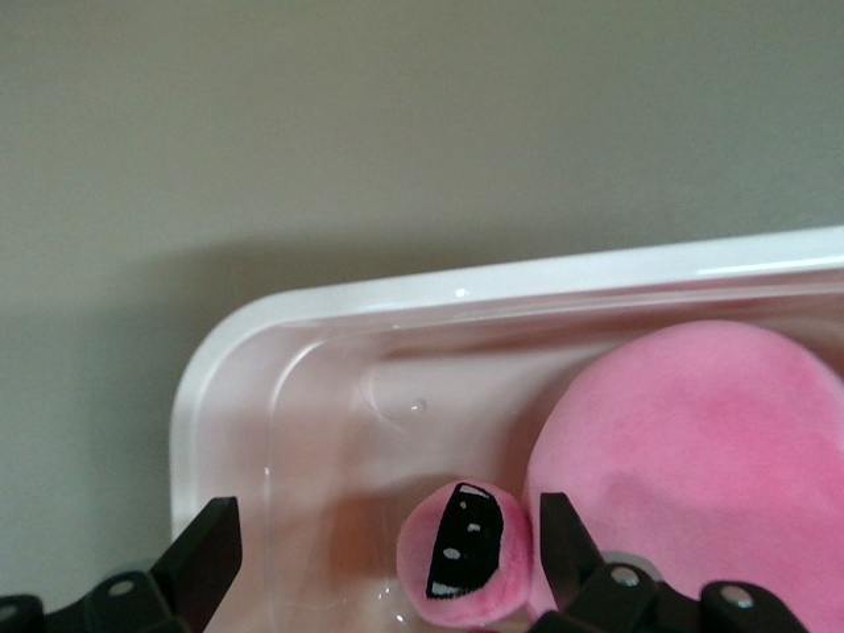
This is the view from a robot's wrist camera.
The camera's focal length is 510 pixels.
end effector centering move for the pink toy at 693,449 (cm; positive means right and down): 11.3, -0.7
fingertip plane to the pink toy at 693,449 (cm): 2.8
